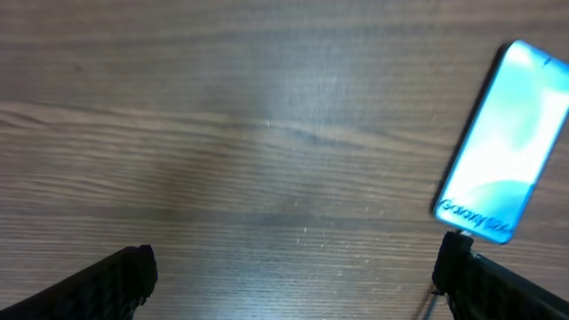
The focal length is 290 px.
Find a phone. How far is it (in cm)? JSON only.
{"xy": [518, 118], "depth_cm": 23.5}
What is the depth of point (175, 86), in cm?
21.1
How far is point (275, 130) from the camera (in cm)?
22.2
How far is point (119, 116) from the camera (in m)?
0.208
